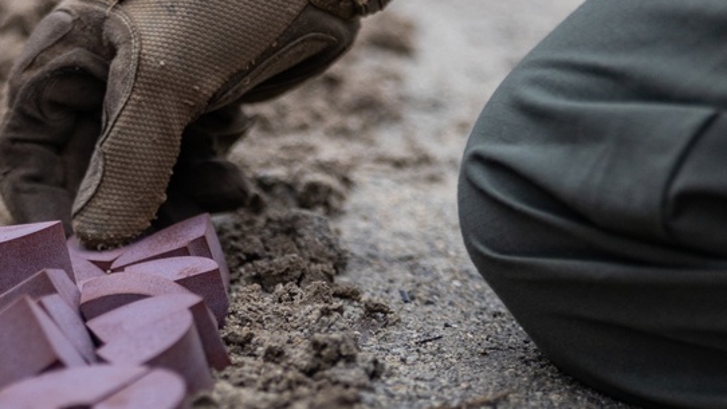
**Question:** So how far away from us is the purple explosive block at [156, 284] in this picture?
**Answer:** 887mm

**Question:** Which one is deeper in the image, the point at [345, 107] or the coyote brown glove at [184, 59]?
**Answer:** the point at [345, 107]

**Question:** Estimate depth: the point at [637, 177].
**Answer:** 854mm

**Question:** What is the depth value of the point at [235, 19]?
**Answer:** 910mm

